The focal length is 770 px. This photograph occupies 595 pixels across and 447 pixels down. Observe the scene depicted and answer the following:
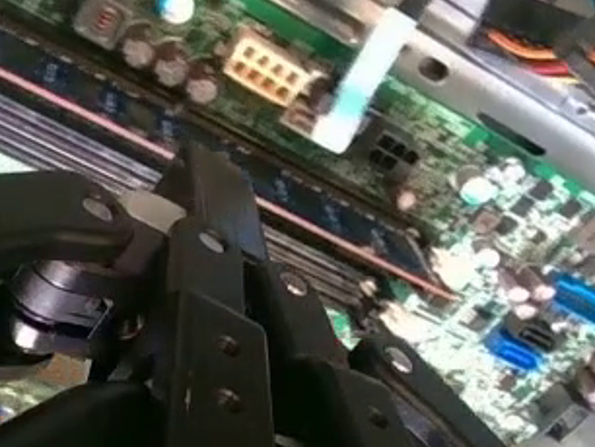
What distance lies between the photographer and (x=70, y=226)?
99 millimetres

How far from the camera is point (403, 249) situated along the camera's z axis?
0.683ft

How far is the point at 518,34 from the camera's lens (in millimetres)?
190

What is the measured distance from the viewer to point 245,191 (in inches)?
5.68

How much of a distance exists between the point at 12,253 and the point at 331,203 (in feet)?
0.397

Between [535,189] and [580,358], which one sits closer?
[535,189]

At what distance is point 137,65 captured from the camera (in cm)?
17.9

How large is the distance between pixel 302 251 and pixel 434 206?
1.59 inches

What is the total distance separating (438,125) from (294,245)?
51 millimetres

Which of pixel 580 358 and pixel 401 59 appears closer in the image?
pixel 401 59

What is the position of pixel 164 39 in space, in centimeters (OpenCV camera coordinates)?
(-3.3, -4.5, 18.6)

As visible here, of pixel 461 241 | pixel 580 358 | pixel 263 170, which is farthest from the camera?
pixel 580 358

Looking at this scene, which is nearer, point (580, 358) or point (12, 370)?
point (12, 370)

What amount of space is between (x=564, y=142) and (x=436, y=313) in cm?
6.3

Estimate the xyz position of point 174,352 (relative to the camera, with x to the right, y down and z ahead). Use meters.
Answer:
(-0.014, 0.014, 0.084)

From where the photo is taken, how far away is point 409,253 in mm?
209

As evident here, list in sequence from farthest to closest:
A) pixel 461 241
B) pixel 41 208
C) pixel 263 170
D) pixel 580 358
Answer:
pixel 580 358 → pixel 461 241 → pixel 263 170 → pixel 41 208

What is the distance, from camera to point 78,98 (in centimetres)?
16.3

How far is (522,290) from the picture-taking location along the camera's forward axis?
9.57 inches

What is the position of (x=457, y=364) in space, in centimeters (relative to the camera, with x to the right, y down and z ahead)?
(5.1, 4.6, 26.2)

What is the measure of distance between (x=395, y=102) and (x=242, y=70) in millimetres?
45

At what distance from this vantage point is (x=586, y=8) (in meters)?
0.214

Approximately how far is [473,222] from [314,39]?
73 millimetres
